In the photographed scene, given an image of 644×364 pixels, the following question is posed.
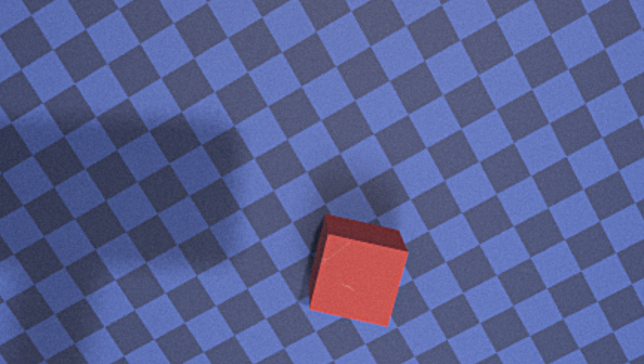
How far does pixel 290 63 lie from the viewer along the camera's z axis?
0.245 metres

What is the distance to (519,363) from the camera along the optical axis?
0.875ft

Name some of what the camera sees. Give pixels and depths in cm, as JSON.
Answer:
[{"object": "cube", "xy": [357, 271], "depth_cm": 23.6}]

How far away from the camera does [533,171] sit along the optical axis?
254 mm

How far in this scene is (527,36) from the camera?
246 mm

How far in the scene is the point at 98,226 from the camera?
0.253 meters

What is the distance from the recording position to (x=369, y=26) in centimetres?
24.4
